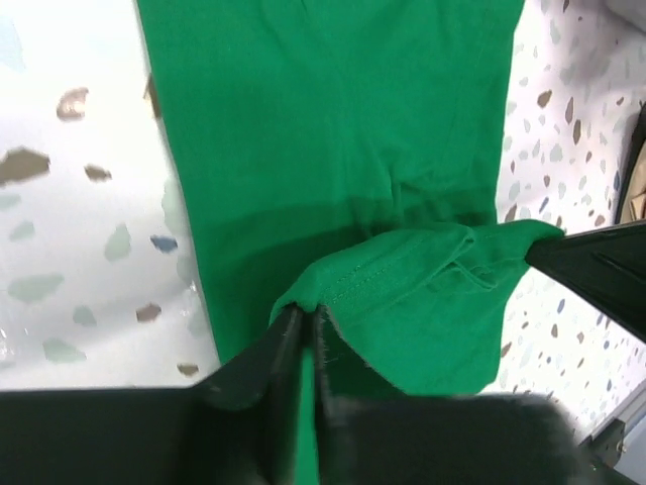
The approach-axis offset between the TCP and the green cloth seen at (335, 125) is 4 inches.
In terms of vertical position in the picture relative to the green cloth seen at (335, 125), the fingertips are further down.
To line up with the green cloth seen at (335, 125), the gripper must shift right.
